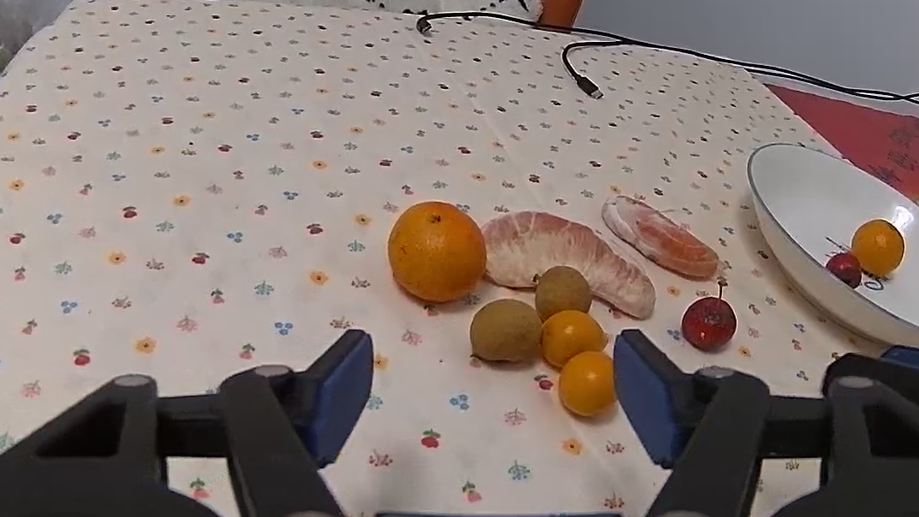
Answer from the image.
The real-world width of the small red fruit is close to 1.1 inches.
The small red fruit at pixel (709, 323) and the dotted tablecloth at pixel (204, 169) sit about 10.1 inches from each other.
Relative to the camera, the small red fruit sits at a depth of 11.0 inches.
